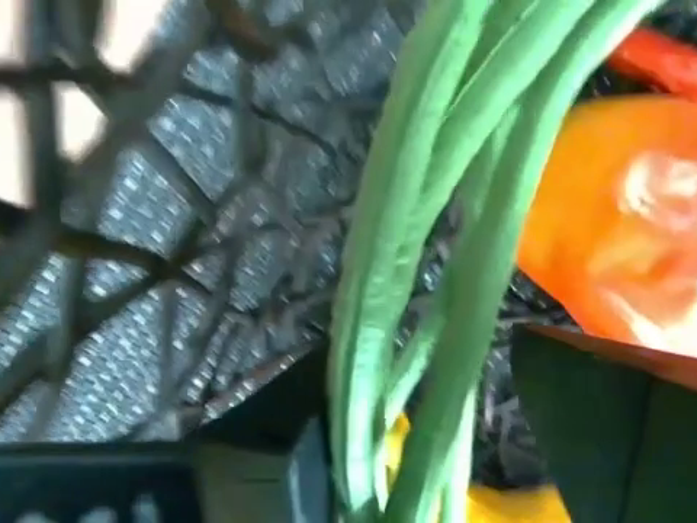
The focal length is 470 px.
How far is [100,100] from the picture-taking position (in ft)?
0.445

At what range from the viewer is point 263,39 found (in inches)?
5.14

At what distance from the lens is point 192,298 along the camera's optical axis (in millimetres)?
161

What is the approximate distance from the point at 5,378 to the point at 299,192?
0.119 meters

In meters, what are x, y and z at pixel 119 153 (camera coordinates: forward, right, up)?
(0.141, -0.065, 0.031)

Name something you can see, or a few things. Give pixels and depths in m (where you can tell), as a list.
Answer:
- red-orange mango [661,249]: 0.089 m
- basket wire [138,291]

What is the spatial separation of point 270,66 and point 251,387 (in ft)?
0.360

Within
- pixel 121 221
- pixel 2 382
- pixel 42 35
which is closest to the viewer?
pixel 42 35

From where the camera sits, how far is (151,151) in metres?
0.141

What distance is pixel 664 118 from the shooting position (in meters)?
0.092

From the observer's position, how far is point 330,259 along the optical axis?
0.518 feet

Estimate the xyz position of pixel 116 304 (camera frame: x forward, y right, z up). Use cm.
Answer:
(16.0, -7.5, -1.4)

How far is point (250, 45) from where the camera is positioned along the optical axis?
0.131 metres

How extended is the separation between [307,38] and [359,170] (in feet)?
0.129

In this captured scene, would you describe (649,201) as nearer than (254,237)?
Yes

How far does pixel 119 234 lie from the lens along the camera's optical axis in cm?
15.1

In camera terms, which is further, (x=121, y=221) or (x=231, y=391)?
(x=231, y=391)

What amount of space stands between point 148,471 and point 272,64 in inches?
4.69
